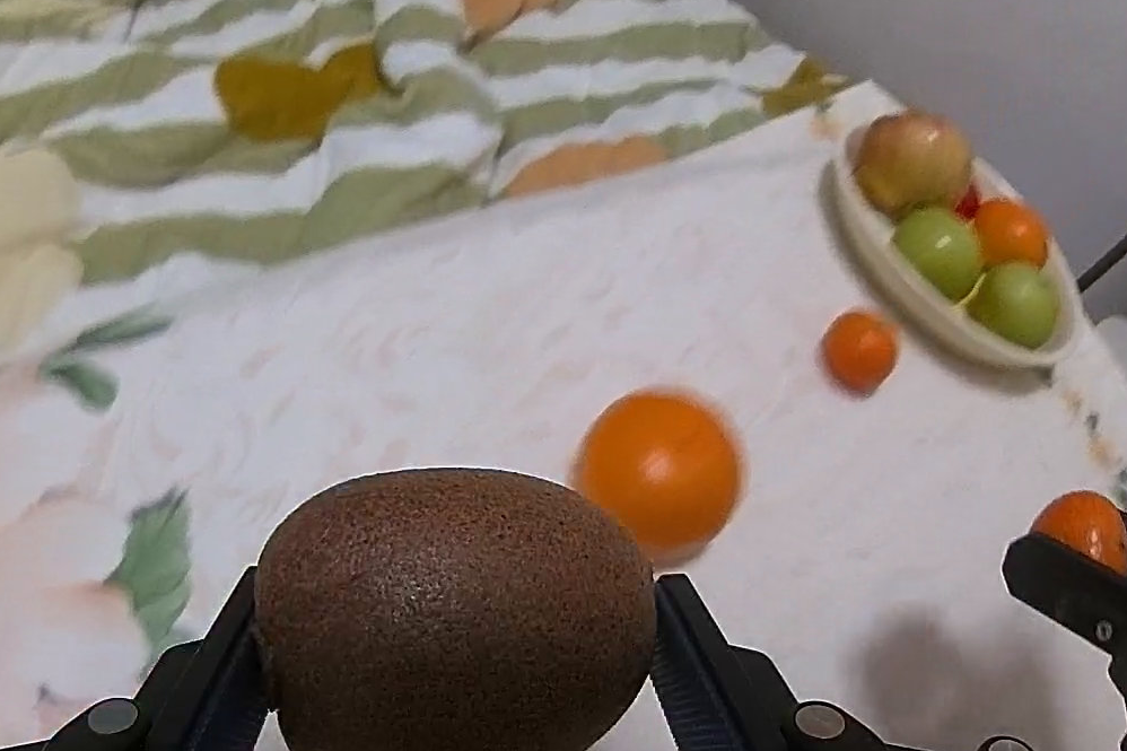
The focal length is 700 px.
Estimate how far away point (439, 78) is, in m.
0.581
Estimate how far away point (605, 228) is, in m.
0.329
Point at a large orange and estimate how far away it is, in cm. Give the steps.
Pixel: (658, 460)
Edges: (604, 412), (724, 522)
Span in the image = √((724 - 604)² + (522 - 412)²) = 163 px
Physical span ≈ 5.4 cm
Distance = focal length · physical span / span in the image = 700 · 5.4 / 163 = 23.2 cm
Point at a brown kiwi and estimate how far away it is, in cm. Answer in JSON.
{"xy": [459, 628], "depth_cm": 8.3}
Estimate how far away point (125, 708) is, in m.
0.072
